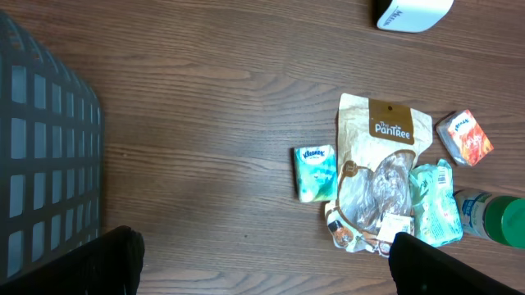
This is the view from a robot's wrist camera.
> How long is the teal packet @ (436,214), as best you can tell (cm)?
11.8 cm.
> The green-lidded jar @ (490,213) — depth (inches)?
13.9 in.
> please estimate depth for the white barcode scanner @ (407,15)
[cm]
37.9 cm.
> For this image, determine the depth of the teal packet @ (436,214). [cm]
39.1 cm.
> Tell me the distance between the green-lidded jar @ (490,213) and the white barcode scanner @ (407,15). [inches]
11.7 in.
